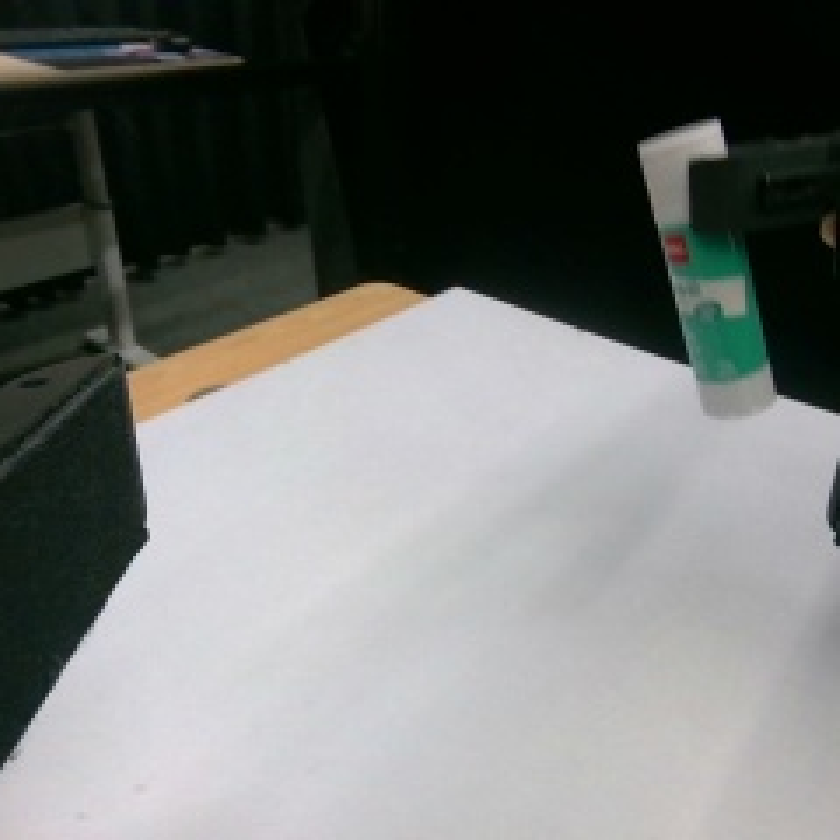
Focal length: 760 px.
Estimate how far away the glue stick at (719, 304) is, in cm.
25.2
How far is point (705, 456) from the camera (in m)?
0.46
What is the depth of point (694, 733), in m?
0.29
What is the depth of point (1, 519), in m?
0.07
